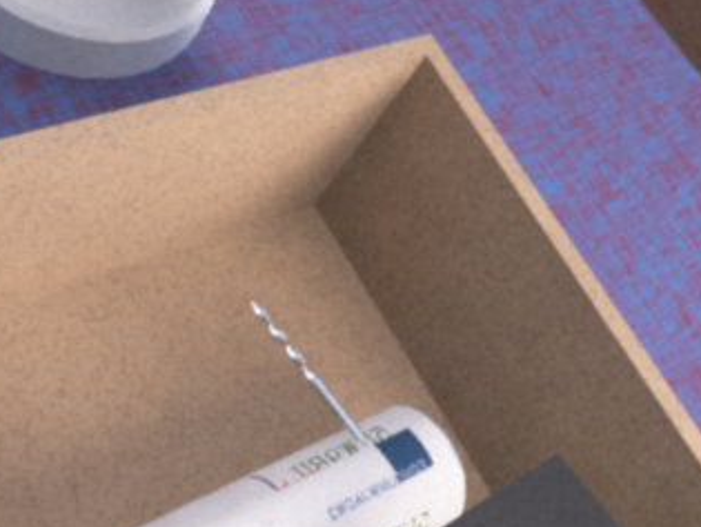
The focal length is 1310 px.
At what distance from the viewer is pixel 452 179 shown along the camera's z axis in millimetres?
540

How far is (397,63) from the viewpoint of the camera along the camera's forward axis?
0.522m

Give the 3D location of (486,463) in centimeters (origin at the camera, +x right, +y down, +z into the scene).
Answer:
(5.9, 8.7, 57.7)

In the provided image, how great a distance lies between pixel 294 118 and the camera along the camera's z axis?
0.516 meters

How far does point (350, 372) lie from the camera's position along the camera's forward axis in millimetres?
581

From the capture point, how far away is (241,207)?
0.571 m

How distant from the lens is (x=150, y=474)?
518 mm

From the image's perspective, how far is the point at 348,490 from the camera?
489 mm

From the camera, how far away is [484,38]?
737mm

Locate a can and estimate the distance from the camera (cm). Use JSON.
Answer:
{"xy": [305, 508], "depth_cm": 47.8}
